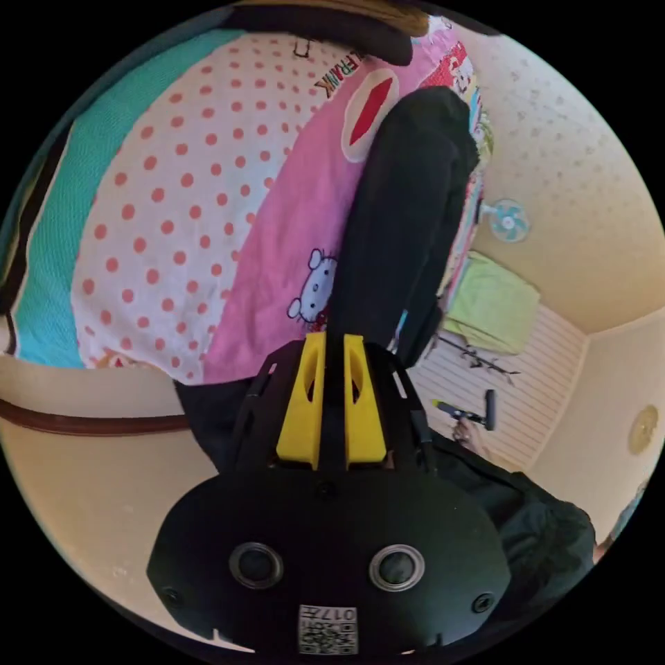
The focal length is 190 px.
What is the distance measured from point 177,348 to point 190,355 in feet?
0.048

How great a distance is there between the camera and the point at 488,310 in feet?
6.301

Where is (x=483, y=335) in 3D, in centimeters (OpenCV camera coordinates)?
(182.8, -4.9, 201.7)

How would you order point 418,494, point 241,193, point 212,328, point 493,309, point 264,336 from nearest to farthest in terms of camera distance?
point 418,494 < point 241,193 < point 212,328 < point 264,336 < point 493,309

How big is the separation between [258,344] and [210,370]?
56 millimetres

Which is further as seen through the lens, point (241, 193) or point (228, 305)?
point (228, 305)

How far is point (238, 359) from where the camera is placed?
18.6 cm

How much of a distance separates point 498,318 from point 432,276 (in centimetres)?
212.1

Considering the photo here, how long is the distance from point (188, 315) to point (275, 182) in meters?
0.121

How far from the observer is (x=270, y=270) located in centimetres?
15.7

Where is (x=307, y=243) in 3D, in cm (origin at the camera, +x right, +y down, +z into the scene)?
(-2.8, -9.2, 17.3)

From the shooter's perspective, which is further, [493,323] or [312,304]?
[493,323]

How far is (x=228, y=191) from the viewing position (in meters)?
0.096

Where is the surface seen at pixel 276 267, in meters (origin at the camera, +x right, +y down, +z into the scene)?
(-0.053, -0.064, 0.160)

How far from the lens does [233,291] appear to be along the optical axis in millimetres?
139

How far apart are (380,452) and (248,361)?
177mm

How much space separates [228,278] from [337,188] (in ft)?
0.466

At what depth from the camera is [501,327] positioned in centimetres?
184.9

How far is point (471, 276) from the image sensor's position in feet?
6.539

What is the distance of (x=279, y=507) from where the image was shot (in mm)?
41

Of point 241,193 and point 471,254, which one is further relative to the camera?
point 471,254

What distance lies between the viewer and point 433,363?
102.17 inches

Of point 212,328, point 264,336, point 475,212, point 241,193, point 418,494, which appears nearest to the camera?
point 418,494
